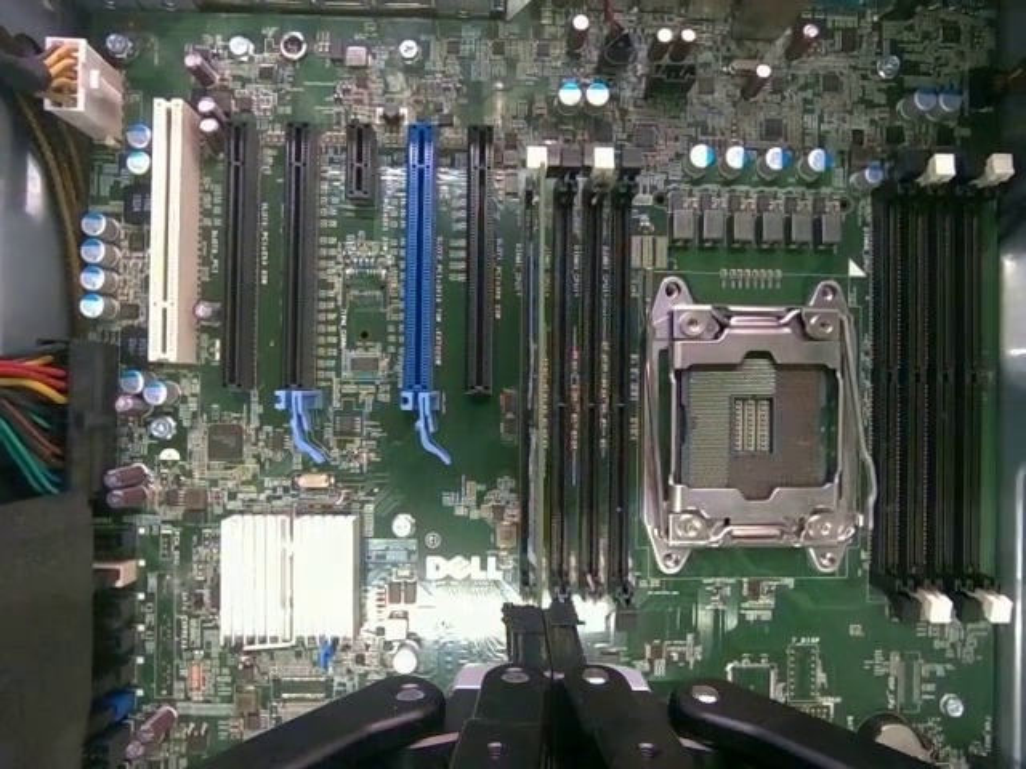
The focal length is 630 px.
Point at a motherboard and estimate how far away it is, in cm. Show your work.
Pixel: (589, 305)
Edges: (121, 384), (993, 382)
Apparent size = √((993 − 121)² + (384 − 382)²) = 872 px
Real size ≈ 30.3 cm
Distance = focal length × real size ÷ apparent size = 630 × 30.3 ÷ 872 = 21.9 cm
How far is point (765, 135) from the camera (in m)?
0.223
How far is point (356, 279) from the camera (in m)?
0.219
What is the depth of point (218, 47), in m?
0.218
